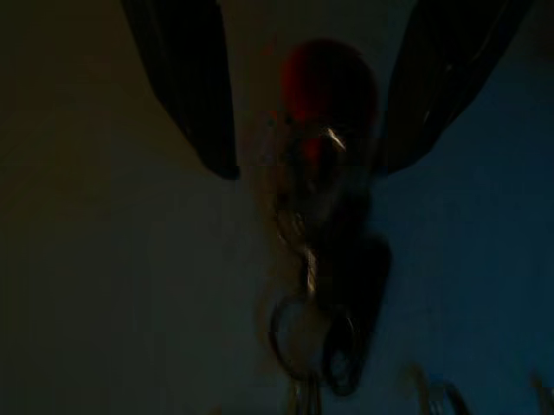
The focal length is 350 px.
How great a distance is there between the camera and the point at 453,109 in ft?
0.255

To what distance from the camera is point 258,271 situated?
10.1 centimetres

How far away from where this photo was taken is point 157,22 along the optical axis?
0.062 m
